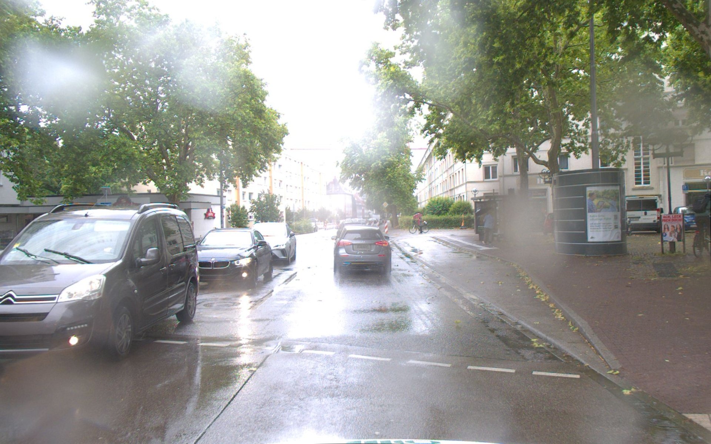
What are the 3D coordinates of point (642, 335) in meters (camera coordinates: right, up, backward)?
(3.42, -1.35, -7.26)

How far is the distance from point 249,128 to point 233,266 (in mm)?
31633

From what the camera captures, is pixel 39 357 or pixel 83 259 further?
pixel 83 259

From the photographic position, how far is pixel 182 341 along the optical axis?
780 cm

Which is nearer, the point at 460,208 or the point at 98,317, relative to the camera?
the point at 98,317

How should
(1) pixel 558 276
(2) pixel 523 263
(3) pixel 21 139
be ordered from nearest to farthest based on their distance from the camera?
(1) pixel 558 276, (2) pixel 523 263, (3) pixel 21 139

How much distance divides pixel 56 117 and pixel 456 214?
36.8m

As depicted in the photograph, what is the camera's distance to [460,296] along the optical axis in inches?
480

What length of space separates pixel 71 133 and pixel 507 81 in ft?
121

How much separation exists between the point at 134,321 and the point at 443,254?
21.2 meters

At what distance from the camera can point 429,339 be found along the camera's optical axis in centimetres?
780

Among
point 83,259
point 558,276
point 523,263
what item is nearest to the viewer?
point 83,259

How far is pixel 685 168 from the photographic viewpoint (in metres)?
50.8

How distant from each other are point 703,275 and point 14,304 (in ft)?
41.3

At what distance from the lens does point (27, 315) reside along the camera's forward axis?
18.8ft

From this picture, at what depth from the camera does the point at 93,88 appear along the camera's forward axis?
124 ft

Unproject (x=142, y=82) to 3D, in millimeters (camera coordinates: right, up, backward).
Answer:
(-15593, 9216, -42612)

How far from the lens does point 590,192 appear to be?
19.5m

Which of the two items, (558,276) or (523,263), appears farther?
(523,263)

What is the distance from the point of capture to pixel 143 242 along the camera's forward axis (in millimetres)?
7716

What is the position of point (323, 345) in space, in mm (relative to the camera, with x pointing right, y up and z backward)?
(-468, -1491, -7348)

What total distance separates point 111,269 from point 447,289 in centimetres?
874

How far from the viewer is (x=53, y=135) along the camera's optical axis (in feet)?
148
